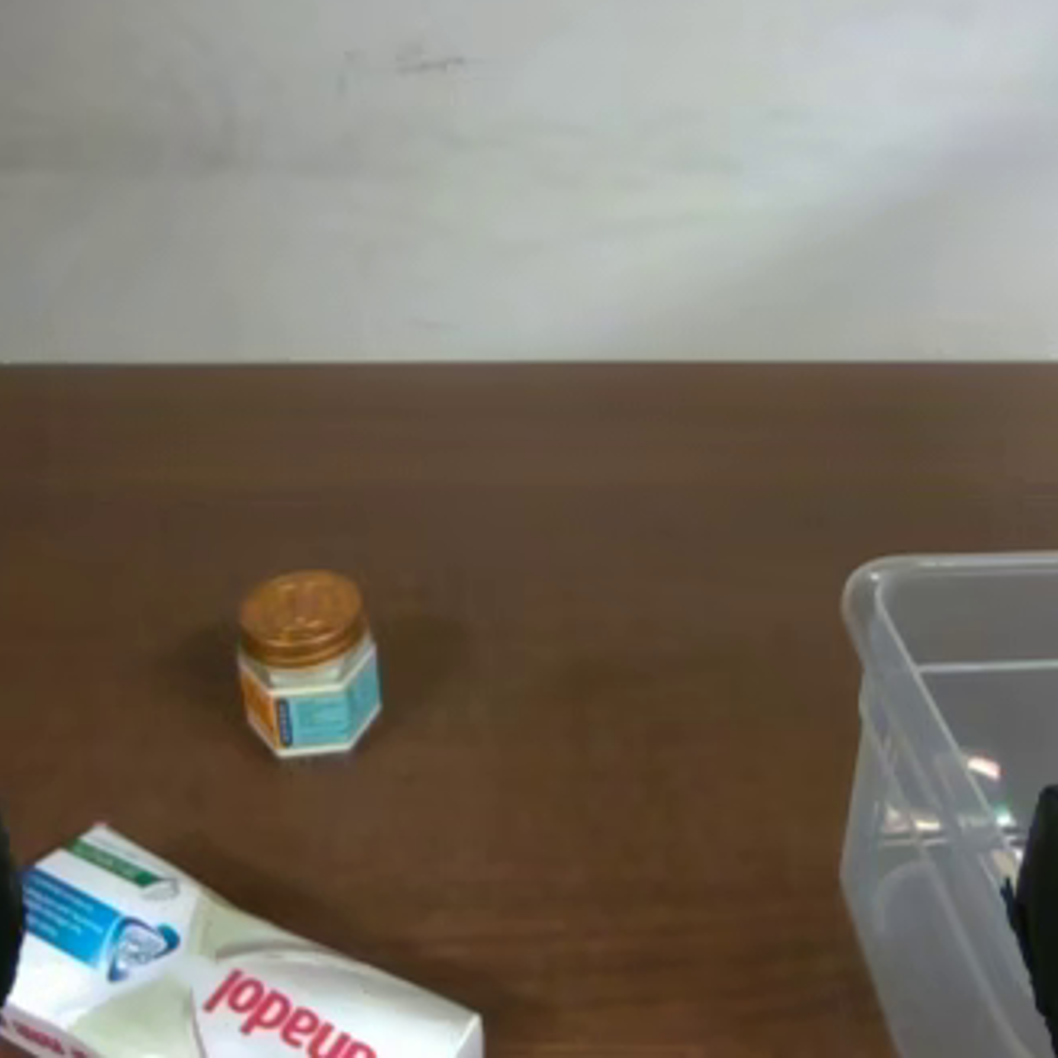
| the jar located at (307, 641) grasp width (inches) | 1.7 |
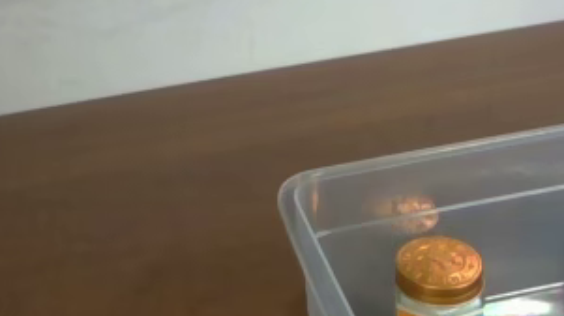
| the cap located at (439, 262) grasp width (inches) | 1.5 |
